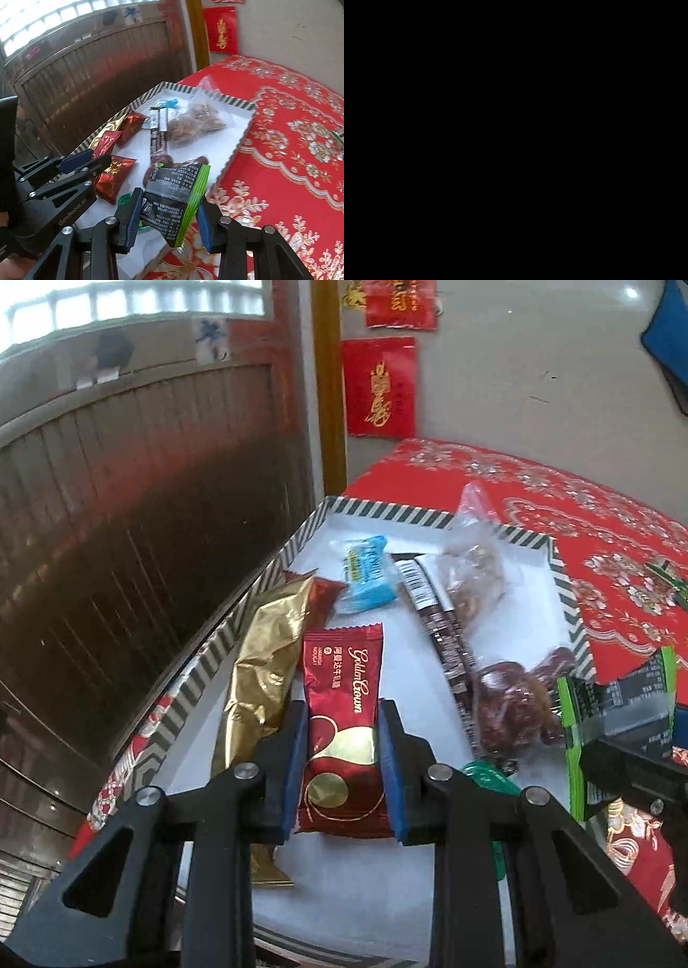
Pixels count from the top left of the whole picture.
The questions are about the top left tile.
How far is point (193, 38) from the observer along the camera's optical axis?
0.626 m

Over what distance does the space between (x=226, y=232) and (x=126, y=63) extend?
574 mm

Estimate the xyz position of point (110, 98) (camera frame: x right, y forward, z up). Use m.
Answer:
(-0.220, 0.506, 0.153)

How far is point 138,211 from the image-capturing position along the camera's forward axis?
0.299 ft

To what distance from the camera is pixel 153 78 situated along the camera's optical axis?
610mm

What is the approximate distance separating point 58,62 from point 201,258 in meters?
0.548

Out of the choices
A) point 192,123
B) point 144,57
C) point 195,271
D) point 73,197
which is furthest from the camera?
point 144,57

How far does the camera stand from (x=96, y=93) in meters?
0.458

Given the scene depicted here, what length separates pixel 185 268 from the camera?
0.119m

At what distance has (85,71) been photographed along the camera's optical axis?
1.293 feet

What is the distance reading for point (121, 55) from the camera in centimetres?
46.4

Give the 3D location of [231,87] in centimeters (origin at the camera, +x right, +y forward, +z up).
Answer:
(15.7, 36.2, 14.0)

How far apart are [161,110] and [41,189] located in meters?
0.188

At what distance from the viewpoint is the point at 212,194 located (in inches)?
6.86

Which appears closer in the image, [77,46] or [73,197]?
[73,197]

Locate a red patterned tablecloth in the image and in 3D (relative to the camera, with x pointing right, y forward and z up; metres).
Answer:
[292,158], at (0.197, 0.188, -0.024)

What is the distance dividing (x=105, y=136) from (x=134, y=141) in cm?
7.4

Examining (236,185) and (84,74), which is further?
(84,74)
